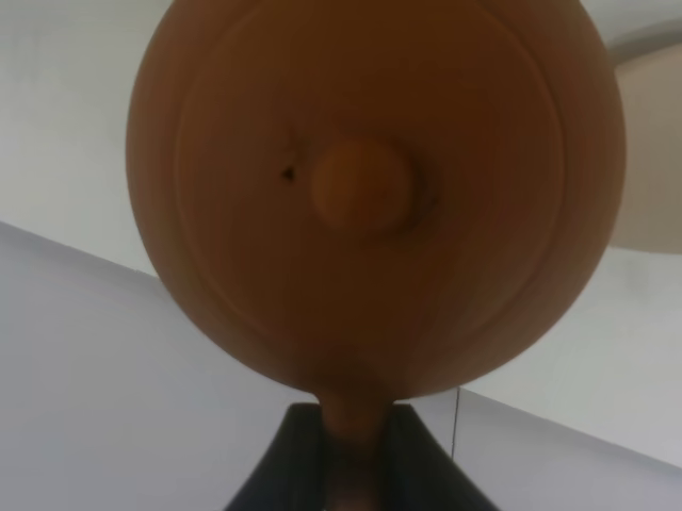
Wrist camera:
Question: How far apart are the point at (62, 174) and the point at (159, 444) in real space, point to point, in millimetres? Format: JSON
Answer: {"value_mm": 157}

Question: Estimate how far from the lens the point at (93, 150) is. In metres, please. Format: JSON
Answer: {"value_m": 0.300}

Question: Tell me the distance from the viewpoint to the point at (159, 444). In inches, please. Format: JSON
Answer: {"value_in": 14.3}

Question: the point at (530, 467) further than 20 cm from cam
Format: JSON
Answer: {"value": true}

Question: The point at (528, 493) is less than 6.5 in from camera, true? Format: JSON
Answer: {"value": false}

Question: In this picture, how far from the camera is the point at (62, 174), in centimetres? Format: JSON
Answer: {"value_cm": 31.1}

